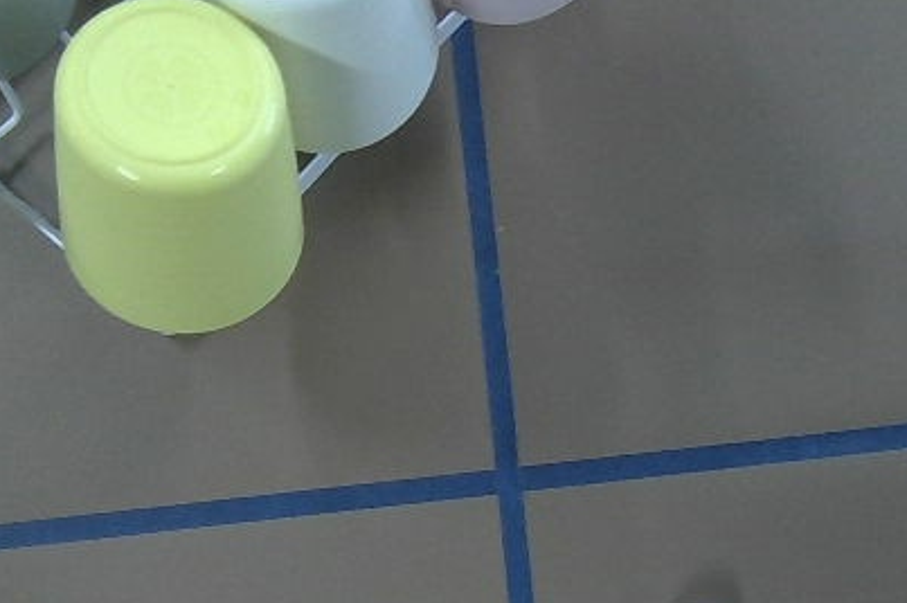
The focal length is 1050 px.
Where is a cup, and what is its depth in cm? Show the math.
Location: (178, 192)
Edge pixels: (57, 174), (292, 154)
Span in pixels = √((292 − 57)² + (174 − 154)²) = 236 px
Real span ≈ 6.2 cm
Depth = focal length × real span ÷ span in pixels = 1050 × 6.2 ÷ 236 = 27.6 cm
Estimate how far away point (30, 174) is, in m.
0.42
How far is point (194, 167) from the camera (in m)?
0.26
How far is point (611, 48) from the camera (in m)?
0.43
